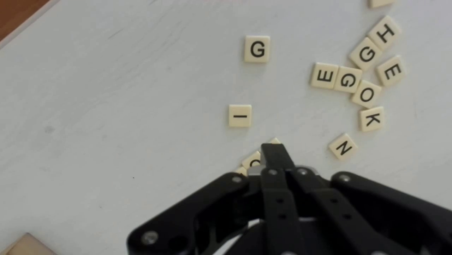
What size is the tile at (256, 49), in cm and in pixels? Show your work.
Actual span ≈ 1.9 cm
Edge pixels: (244, 49), (269, 49)
Span in pixels = 269 - 244 = 25 px
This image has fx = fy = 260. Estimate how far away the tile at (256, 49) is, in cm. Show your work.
Depth = focal length * actual span / span in pixels = 260 * 1.9 / 25 = 19.8 cm
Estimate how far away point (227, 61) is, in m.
0.199
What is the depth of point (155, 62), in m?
0.198
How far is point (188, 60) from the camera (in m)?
0.198
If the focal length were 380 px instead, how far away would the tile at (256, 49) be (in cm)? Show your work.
Depth = focal length * actual span / span in pixels = 380 * 1.9 / 25 = 28.9 cm
